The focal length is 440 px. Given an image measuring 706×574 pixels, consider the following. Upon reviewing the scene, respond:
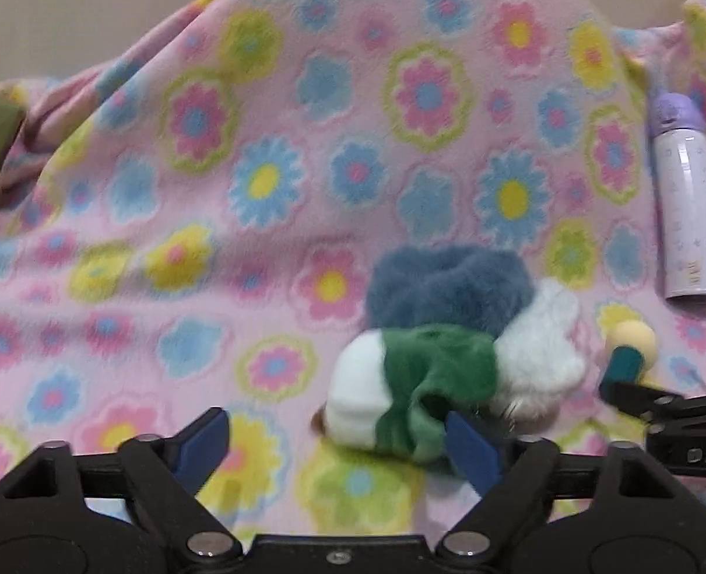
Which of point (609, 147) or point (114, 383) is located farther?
point (609, 147)

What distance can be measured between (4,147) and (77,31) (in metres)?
0.134

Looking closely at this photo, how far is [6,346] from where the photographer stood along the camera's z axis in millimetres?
232

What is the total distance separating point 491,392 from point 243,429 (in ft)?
0.421

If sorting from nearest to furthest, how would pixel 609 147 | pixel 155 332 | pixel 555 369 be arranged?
pixel 555 369 → pixel 155 332 → pixel 609 147

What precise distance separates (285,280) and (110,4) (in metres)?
0.324

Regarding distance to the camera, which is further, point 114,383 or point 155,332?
point 155,332

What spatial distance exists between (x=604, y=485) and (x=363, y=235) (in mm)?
258

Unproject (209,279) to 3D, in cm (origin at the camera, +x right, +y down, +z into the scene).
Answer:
(-10.4, -0.6, 30.2)

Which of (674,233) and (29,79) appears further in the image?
(29,79)

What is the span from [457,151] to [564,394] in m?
0.192

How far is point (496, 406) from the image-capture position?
0.203 meters

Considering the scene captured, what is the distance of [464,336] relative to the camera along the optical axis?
7.92 inches

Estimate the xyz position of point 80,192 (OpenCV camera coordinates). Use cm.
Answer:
(-23.6, -8.6, 32.0)

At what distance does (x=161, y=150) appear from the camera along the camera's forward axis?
12.23 inches

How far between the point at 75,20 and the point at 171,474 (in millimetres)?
447

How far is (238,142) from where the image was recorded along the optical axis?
0.314m

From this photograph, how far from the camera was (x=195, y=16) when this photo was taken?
28.8cm

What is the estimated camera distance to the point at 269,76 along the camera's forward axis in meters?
0.297

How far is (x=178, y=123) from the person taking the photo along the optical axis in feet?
0.991

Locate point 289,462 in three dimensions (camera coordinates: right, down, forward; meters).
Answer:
(-0.031, 0.087, 0.201)

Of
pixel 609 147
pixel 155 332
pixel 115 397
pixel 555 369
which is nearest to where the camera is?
pixel 555 369

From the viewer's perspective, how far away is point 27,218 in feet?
1.048
